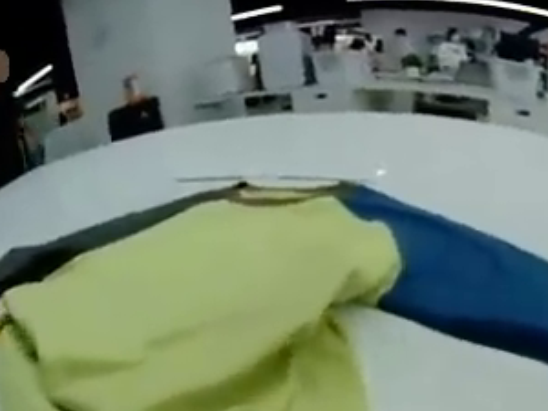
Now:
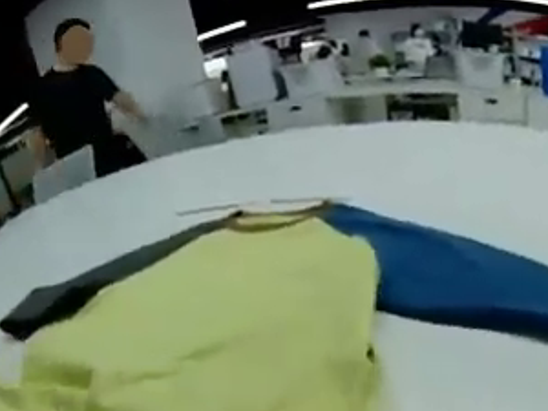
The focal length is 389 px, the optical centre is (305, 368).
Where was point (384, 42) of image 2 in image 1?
[419, 43]
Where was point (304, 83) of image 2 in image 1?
[333, 70]
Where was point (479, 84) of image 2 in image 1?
[512, 94]
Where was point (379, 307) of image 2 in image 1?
[393, 309]
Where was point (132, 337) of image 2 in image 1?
[98, 312]
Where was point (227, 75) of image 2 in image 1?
[257, 57]
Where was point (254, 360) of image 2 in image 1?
[230, 359]
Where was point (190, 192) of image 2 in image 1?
[198, 163]
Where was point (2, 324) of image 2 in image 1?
out of view
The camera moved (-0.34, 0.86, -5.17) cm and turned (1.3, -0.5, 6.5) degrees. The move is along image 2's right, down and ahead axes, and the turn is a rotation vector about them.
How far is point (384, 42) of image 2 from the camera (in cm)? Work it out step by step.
In image 1: (419, 43)
Lens distortion: too large to triangulate
Depth by eye ≈ 368.3 cm
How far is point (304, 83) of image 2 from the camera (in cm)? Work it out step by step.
In image 1: (333, 70)
Lens distortion: too large to triangulate
Depth by eye ≈ 191.8 cm
